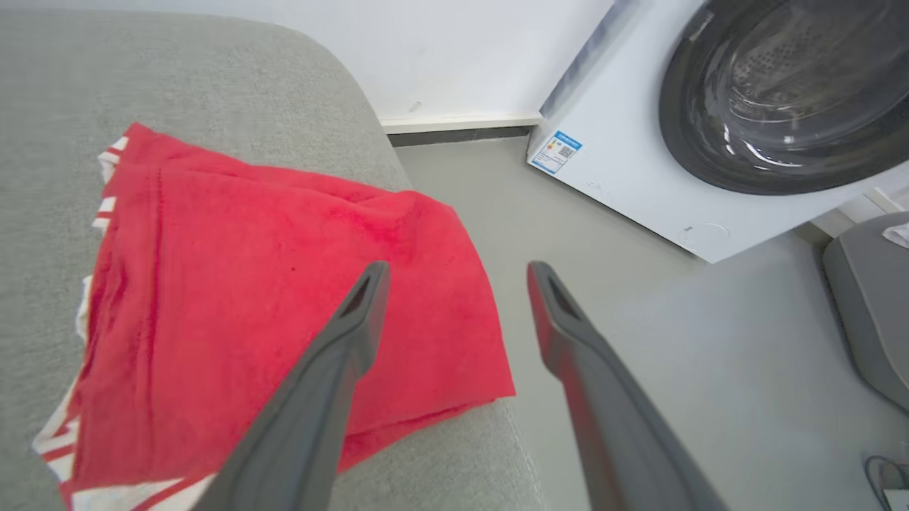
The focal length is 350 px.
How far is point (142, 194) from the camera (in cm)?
15.8
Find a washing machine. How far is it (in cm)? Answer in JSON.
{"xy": [639, 185], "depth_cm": 82.8}
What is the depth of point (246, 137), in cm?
23.1
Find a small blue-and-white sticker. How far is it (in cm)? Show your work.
Pixel: (556, 152)
Endpoints: (540, 169), (570, 137)
Size in pixels = sqrt((570 - 540)^2 + (169 - 137)^2) = 44 px
Physical size ≈ 10.6 cm
Depth = focal length * physical size / size in pixels = 350 * 10.6 / 44 = 84.3 cm
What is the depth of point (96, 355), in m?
0.124
